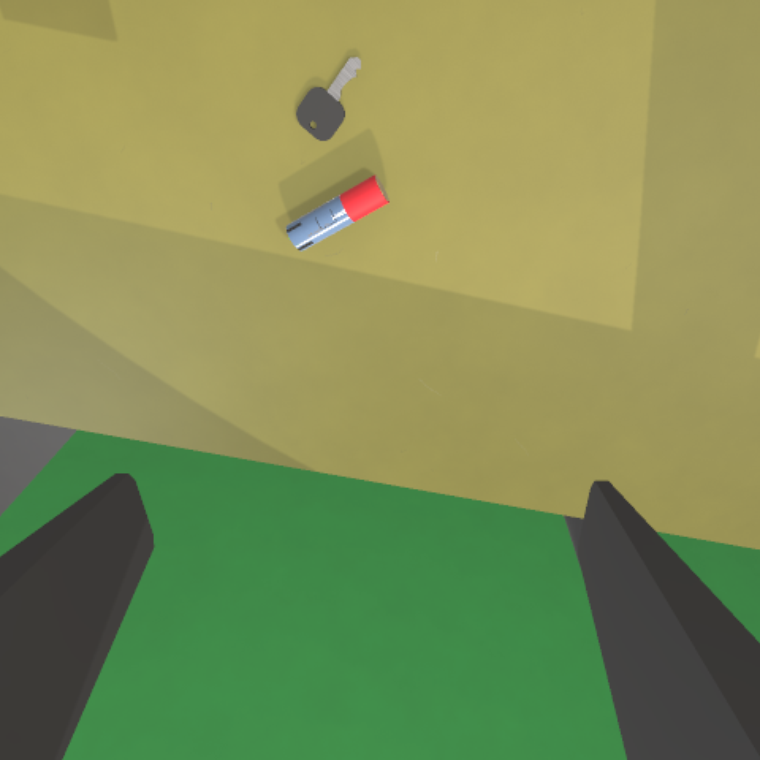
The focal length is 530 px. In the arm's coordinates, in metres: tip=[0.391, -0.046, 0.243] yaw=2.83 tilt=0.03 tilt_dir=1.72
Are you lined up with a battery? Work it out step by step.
Battery: pixel (338, 212)
Spot straight below the gripper: (400, 179)
Error right in the picture ≈ -0.037 m
Error up in the picture ≈ -0.015 m
Picture right, in the arm's axes = (cos(yaw), sin(yaw)) = (cos(2.83), sin(2.83)) = (-0.952, 0.307)
Picture up, in the arm's axes = (-sin(yaw), cos(yaw)) = (-0.307, -0.952)
Move = error right · picture right + error up · picture up = -0.037 · (-0.952, 0.307) + (-0.015) · (-0.307, -0.952) = (0.040, 0.003) m
New position = tip + move = (0.391, -0.046) + (0.040, 0.003) = (0.431, -0.043) m
Distance to move = √(0.040² + 0.003²) = 0.040 m
Lined up (within 0.02 m)? 0.040 ≥ 0.02, so no
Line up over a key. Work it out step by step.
Key: pixel (326, 105)
Spot straight below the gripper: (400, 179)
Error right in the picture ≈ -0.042 m
Error up in the picture ≈ 0.042 m
Picture right, in the arm's axes = (cos(yaw), sin(yaw)) = (cos(2.83), sin(2.83)) = (-0.952, 0.307)
Picture up, in the arm's axes = (-sin(yaw), cos(yaw)) = (-0.307, -0.952)
Move = error right · picture right + error up · picture up = -0.042 · (-0.952, 0.307) + 0.042 · (-0.307, -0.952) = (0.027, -0.053) m
New position = tip + move = (0.391, -0.046) + (0.027, -0.053) = (0.418, -0.099) m
Distance to move = √(0.027² + (-0.053)²) = 0.059 m
Lined up already (within 0.02 m)? 0.059 ≥ 0.02, so no
